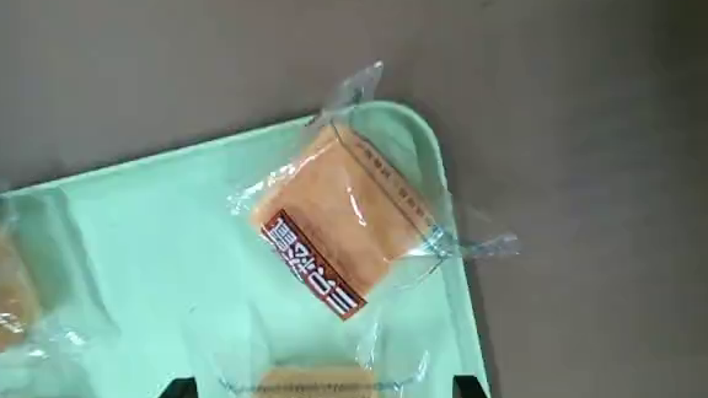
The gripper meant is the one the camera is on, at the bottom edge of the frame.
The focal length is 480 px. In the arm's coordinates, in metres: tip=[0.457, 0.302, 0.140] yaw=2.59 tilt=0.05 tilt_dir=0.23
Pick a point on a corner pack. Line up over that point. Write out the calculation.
Corner pack: pixel (343, 232)
Where the gripper would land: (345, 301)
Error right in the image ≈ -0.001 m
Error up in the image ≈ 0.034 m
Image right, in the arm's axes = (cos(yaw), sin(yaw)) = (cos(2.59), sin(2.59)) = (-0.852, 0.524)
Image up, in the arm's axes = (-sin(yaw), cos(yaw)) = (-0.524, -0.852)
Move = error right × image right + error up × image up = -0.001 × (-0.852, 0.524) + 0.034 × (-0.524, -0.852) = (-0.017, -0.029) m
New position = tip + move = (0.457, 0.302) + (-0.017, -0.029) = (0.440, 0.273) m
Distance to move = √((-0.017)² + (-0.029)²) = 0.034 m
Lined up already (within 0.02 m)? 0.034 ≥ 0.02, so no
